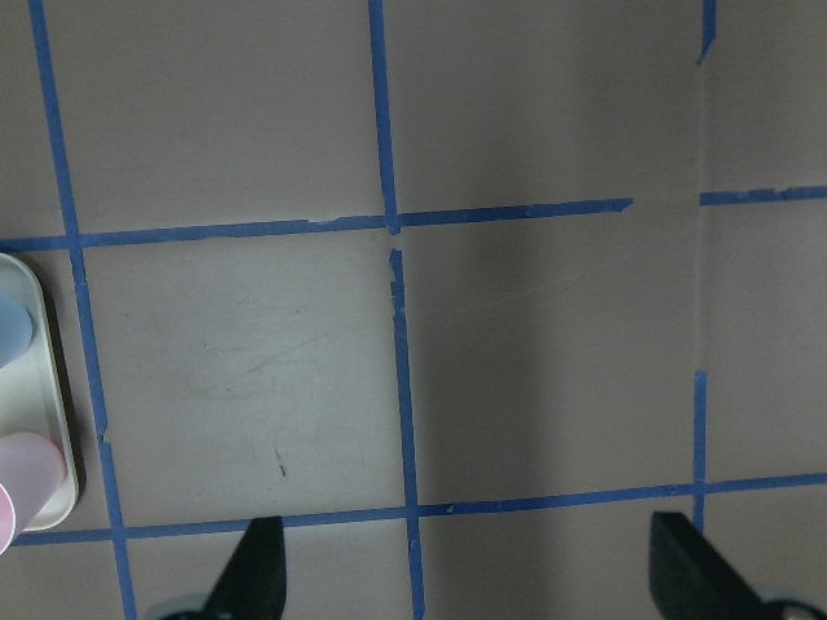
what's the side-to-side gap from the fingers to the cup at column 32, row 465
In centimetres, please. -> 29.2 left
Teleop check — nudging the hand 40cm forward, would it still be short of the cup at column 32, row 465? -> No.
